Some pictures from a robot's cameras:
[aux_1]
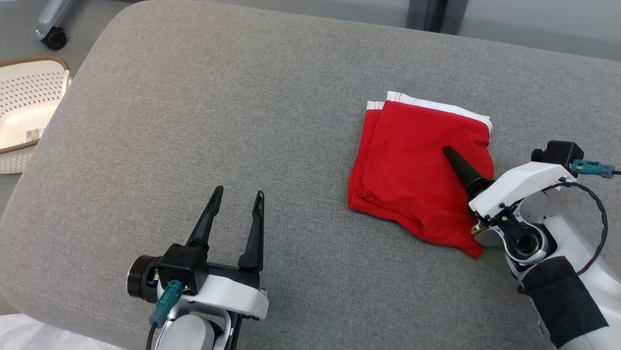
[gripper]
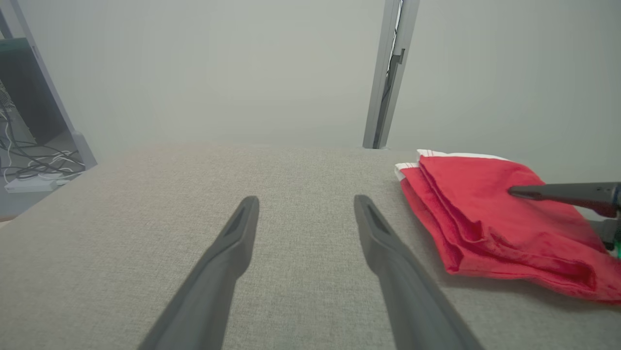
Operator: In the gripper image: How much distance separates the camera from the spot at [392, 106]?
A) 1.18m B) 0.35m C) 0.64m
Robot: C
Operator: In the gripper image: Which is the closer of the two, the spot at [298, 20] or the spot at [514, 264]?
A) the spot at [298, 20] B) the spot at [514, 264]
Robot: B
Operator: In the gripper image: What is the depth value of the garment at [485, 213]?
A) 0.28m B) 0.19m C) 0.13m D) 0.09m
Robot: B
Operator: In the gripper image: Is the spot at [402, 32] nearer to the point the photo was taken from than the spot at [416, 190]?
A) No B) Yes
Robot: A
